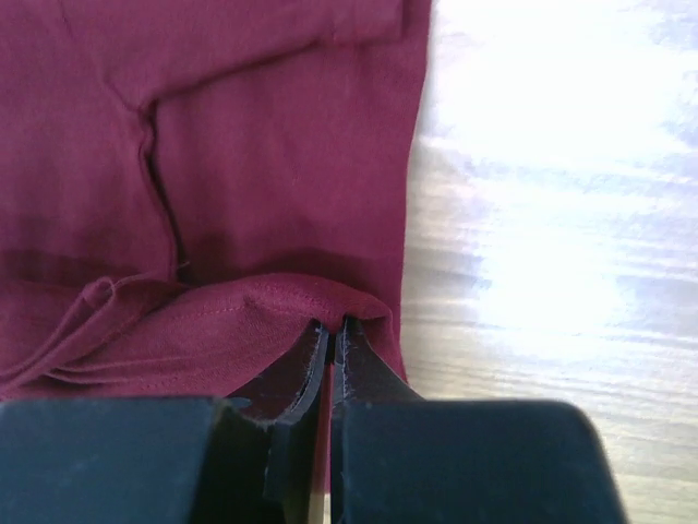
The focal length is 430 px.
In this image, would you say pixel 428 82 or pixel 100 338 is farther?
pixel 100 338

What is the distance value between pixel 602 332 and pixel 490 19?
12.9 centimetres

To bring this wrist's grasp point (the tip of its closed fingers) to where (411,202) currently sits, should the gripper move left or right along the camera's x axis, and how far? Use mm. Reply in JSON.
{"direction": "right", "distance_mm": 29}

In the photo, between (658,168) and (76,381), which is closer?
(658,168)

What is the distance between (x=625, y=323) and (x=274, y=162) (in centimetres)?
15.6

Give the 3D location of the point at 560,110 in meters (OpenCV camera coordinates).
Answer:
(0.073, -0.054, 0.150)

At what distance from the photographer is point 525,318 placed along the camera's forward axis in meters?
0.180

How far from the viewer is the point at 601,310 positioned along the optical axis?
0.174m

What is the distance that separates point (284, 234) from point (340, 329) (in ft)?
0.216

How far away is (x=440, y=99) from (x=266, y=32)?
0.064m

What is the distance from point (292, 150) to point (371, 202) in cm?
3.6

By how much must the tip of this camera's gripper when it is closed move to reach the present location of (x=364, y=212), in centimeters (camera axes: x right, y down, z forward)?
(1.0, -4.0, 1.8)

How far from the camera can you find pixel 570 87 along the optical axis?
14.6 cm

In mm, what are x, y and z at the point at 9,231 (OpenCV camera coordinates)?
(-159, -15, 198)

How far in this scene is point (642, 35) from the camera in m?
0.138

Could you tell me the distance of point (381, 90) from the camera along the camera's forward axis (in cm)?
15.2

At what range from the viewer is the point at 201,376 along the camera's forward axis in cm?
17.7

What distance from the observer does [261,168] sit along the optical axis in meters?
0.169

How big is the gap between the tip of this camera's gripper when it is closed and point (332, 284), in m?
0.019

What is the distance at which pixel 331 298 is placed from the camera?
15.1 cm

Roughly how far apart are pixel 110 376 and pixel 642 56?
232 millimetres

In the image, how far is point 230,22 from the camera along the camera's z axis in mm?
146

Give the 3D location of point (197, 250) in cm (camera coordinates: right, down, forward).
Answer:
(-6.7, -0.6, 18.8)

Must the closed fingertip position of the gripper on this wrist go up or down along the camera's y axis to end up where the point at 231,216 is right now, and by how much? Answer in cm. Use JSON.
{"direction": "up", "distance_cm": 3.9}
